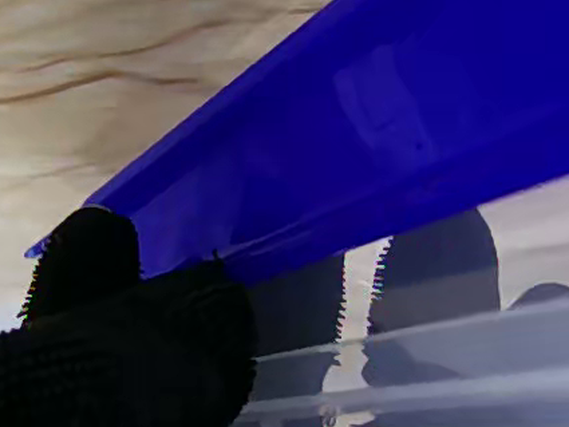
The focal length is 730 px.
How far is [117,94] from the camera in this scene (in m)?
0.186

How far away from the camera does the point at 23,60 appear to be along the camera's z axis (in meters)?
0.178

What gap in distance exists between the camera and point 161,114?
0.192 metres

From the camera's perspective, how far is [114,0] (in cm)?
15.5

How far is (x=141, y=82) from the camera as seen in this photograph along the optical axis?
18.0 cm
